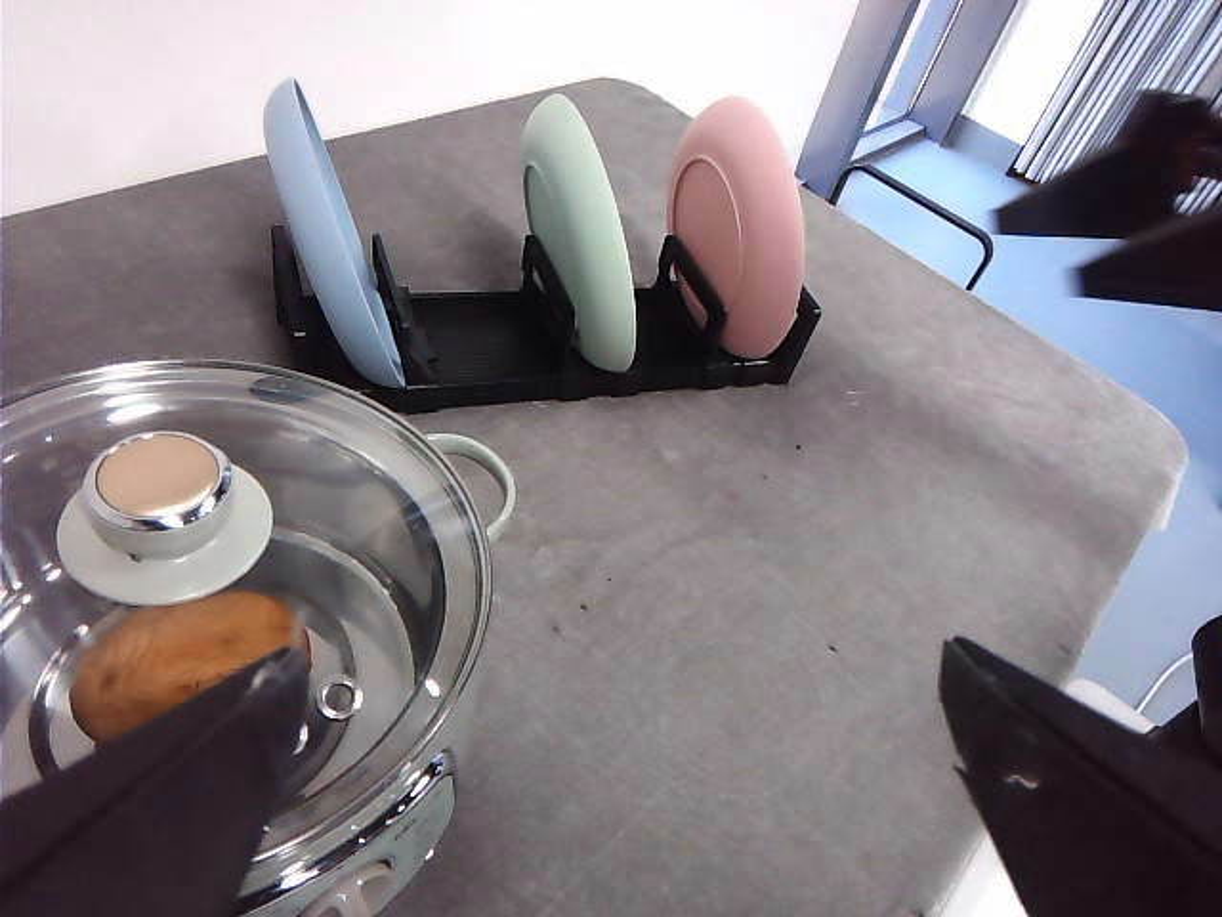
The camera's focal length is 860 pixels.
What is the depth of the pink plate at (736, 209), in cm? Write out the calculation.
Physical size ≈ 18.8 cm
Edge pixels: (704, 110), (774, 349)
Size in pixels = √((774 − 704)² + (349 − 110)²) = 249 px
Distance from the camera = focal length × physical size / size in pixels = 860 × 18.8 / 249 = 64.9 cm
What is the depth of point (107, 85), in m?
0.681
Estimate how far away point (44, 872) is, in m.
0.075
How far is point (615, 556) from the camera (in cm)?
58.1
